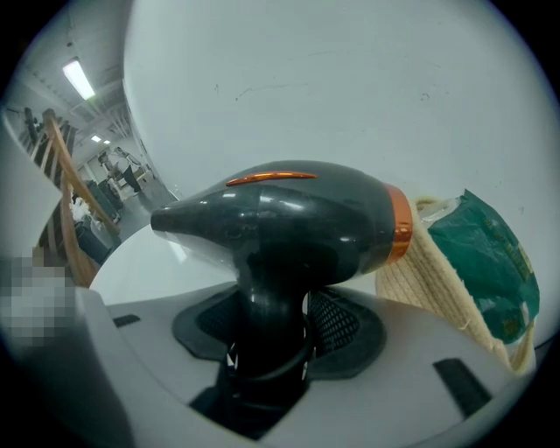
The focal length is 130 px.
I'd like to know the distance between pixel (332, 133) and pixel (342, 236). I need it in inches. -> 5.4 inches
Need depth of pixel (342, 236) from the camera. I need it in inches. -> 2.5 inches
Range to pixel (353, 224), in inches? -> 2.5 inches
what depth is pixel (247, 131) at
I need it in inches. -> 8.1 inches
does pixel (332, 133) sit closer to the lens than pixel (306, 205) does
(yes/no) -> no
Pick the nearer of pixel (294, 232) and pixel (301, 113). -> pixel (294, 232)
